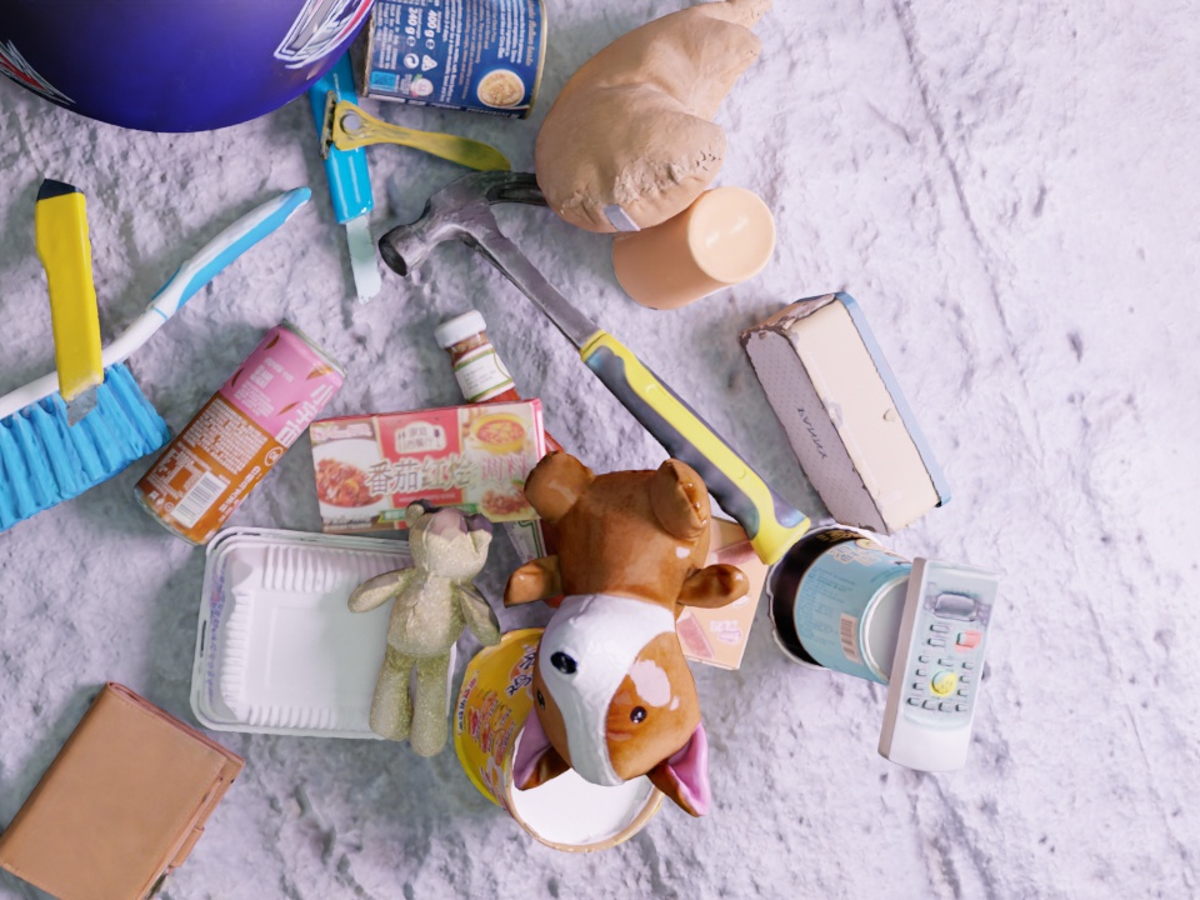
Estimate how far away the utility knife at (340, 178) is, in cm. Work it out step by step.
Opposite edges: (329, 71), (369, 300)
True size across the line of sight ≈ 15.2 cm
Size in pixels = √((369 − 329)² + (300 − 71)²) = 232 px
Focal length ≈ 1150 px
Distance from the camera = focal length × true size / size in pixels = 1150 × 15.2 / 232 = 75.3 cm
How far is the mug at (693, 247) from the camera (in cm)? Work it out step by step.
Opposite edges: (617, 279), (772, 216)
True size across the line of sight ≈ 11.0 cm
Size in pixels = √((772 − 617)² + (279 − 216)²) = 167 px
Distance from the camera = focal length × true size / size in pixels = 1150 × 11.0 / 167 = 75.7 cm
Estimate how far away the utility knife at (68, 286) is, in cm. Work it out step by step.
Opposite edges: (55, 180), (83, 418)
True size across the line of sight ≈ 14.5 cm
Size in pixels = √((83 − 55)² + (418 − 180)²) = 240 px
Distance from the camera = focal length × true size / size in pixels = 1150 × 14.5 / 240 = 69.5 cm
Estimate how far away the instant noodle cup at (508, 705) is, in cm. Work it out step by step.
Opposite edges: (476, 652), (618, 844)
True size across the line of sight ≈ 15.9 cm
Size in pixels = √((618 − 476)² + (844 − 652)²) = 239 px
Distance from the camera = focal length × true size / size in pixels = 1150 × 15.9 / 239 = 76.5 cm
